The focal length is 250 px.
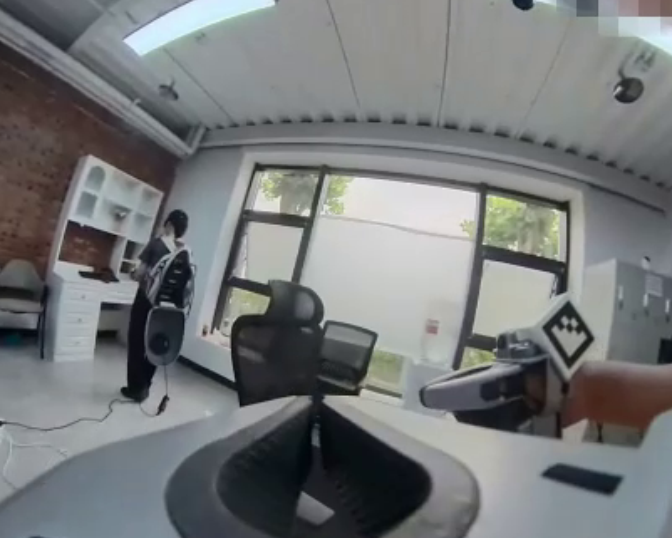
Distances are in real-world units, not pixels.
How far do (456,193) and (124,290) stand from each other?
3435 millimetres

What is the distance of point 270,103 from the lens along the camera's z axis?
2203 millimetres

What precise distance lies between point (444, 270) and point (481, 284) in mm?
370

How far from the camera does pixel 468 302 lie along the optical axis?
2177 mm

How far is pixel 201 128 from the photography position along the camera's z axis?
2.685 meters

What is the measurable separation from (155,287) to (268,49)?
197.8 cm

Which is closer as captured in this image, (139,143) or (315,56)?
(315,56)

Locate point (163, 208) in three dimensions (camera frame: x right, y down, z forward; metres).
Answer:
(-2.251, -0.809, 2.831)

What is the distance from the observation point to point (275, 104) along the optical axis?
7.267ft

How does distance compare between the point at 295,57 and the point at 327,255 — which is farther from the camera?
the point at 327,255

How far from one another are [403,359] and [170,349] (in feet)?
6.555

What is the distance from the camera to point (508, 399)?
209 millimetres

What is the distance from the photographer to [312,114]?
7.590ft

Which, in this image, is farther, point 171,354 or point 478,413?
point 171,354

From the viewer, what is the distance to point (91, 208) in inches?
68.82

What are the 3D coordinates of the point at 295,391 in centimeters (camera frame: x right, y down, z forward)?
(-15.3, 48.8, 93.5)

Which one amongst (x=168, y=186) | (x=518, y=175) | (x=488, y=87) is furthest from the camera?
(x=168, y=186)

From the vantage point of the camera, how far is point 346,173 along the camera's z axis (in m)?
2.676

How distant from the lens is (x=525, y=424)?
203mm

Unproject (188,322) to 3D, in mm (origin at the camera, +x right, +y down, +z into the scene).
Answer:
(-1591, 588, 2436)

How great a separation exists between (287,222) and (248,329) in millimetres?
2098

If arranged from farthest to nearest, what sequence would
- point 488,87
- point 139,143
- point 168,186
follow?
point 168,186, point 139,143, point 488,87

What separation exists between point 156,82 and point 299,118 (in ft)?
5.196
